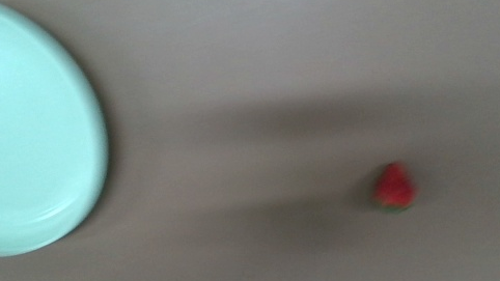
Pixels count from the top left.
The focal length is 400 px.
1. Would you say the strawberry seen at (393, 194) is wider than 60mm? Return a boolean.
false
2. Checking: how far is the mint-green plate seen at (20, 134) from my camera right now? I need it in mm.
321mm
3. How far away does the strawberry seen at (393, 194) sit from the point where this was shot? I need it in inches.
12in
